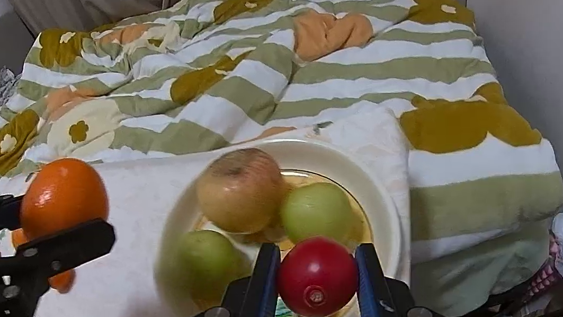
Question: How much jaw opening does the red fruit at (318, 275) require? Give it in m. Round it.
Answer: It's about 0.03 meters across.

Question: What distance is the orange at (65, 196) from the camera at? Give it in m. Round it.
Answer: Roughly 0.12 meters.

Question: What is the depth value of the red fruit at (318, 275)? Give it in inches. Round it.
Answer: I'd estimate 4 inches.

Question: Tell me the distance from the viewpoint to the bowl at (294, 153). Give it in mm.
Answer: Roughly 304 millimeters.

